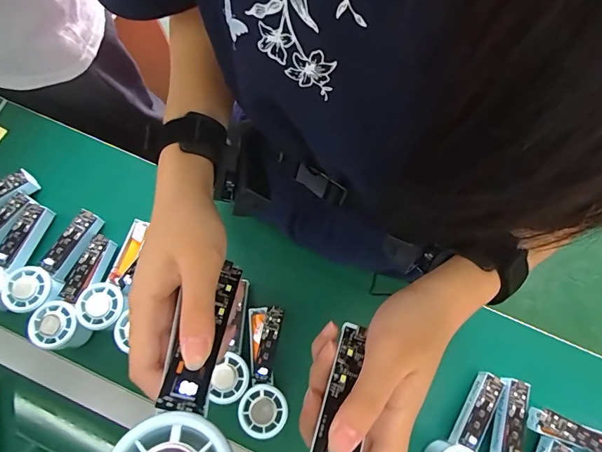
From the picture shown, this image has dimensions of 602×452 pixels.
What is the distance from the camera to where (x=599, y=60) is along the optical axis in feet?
0.422

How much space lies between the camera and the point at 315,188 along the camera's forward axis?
349 mm

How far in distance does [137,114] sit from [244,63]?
0.663 meters

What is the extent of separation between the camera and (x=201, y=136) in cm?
26.9

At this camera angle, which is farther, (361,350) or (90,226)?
(90,226)

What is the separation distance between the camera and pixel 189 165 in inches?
10.11

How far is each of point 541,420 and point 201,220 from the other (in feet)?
1.609

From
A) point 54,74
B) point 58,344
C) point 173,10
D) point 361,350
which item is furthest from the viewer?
point 54,74

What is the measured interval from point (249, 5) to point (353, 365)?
199mm

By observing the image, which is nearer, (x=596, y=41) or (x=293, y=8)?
(x=596, y=41)

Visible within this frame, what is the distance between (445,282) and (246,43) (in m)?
0.179

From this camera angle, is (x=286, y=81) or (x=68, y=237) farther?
(x=68, y=237)

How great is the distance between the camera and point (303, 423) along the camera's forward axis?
230 mm

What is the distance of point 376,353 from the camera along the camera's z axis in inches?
8.38

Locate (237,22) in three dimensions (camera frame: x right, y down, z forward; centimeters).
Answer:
(-3.2, -10.4, 20.1)

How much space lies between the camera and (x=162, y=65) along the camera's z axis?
0.825m

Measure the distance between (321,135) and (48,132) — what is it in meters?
0.580

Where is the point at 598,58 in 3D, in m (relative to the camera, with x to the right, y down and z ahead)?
(0.098, -0.055, 0.129)

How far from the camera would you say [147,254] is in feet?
0.771

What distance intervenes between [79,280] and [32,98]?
0.316 metres

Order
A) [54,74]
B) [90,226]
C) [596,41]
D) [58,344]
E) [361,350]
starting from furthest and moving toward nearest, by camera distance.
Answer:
1. [54,74]
2. [90,226]
3. [58,344]
4. [361,350]
5. [596,41]

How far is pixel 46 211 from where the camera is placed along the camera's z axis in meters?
0.539

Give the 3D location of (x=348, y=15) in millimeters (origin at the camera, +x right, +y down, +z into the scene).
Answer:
(22, -95, 178)
